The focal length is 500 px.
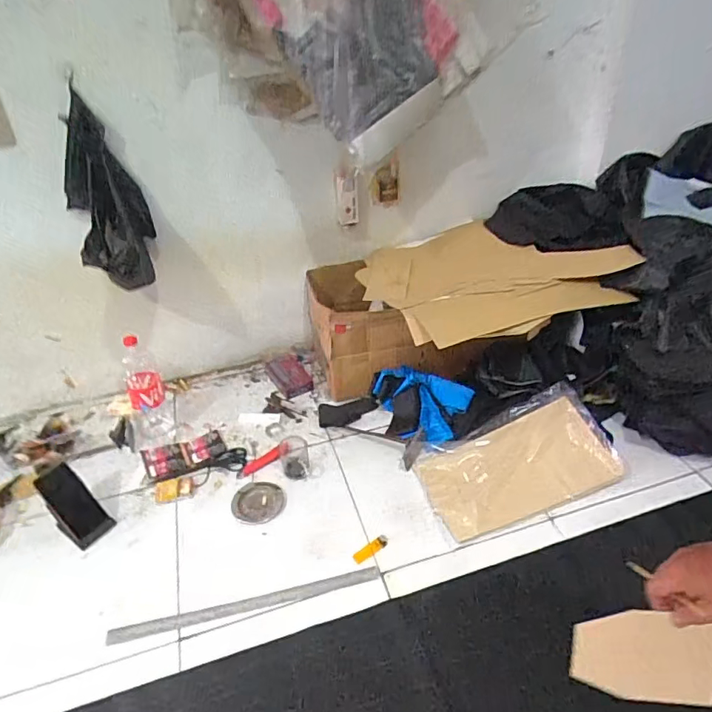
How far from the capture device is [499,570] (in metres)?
1.028

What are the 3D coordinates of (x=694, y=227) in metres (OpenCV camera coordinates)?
(0.950, -0.360, 1.403)

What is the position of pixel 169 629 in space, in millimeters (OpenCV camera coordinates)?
(-353, 516, 943)

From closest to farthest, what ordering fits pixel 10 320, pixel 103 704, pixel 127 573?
pixel 103 704, pixel 127 573, pixel 10 320

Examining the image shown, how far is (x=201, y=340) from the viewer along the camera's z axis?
1484mm

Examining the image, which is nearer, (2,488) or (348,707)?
(348,707)

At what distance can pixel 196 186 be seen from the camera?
4.549ft

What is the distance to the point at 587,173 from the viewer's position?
157.7 cm

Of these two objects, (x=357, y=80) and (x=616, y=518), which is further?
(x=616, y=518)

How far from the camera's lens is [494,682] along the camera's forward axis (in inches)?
34.77

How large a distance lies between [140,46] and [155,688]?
122.4cm

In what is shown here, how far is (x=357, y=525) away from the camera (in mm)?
1113

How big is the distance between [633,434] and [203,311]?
3.969 ft

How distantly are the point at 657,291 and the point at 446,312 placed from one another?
0.577 m

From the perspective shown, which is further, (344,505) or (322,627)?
(344,505)

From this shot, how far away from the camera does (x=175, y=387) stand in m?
1.532

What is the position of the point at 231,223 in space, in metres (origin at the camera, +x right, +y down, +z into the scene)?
(-0.364, -0.385, 1.458)

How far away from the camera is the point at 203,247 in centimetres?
131.3

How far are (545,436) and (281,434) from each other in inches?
26.73

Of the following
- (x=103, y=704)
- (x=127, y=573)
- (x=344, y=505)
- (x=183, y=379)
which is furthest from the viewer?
(x=183, y=379)

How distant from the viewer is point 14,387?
141.5 centimetres

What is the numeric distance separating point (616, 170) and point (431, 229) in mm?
598

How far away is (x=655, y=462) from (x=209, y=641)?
1072 millimetres
